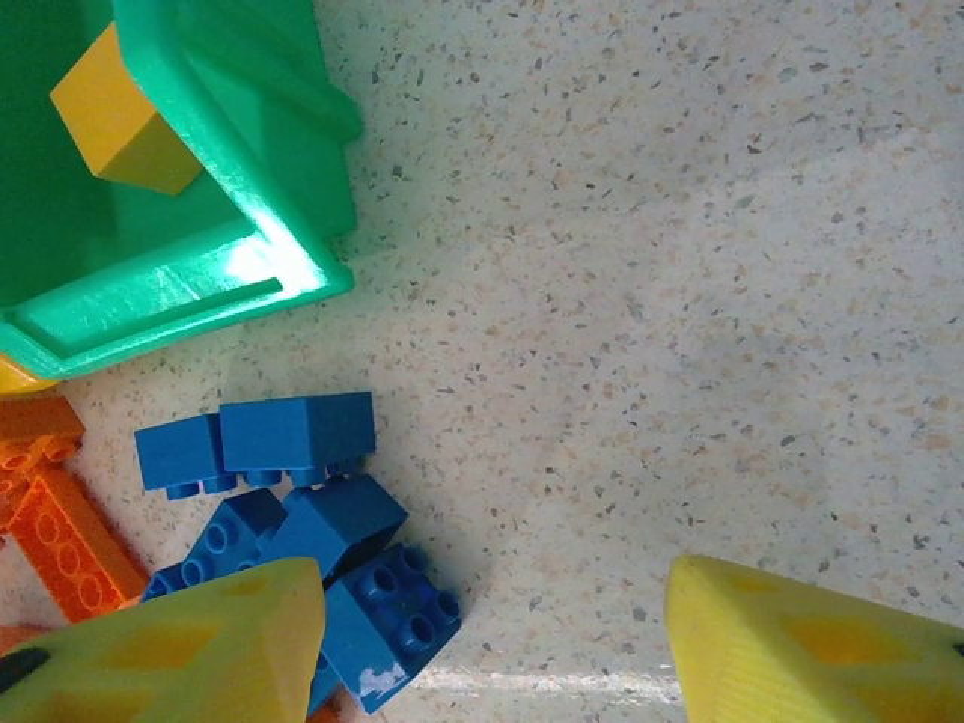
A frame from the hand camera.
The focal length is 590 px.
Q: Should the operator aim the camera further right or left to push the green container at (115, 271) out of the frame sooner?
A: Right.
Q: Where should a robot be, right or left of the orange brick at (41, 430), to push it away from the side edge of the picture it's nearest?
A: Left.
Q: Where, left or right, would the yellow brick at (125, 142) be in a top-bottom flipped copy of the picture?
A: Left.
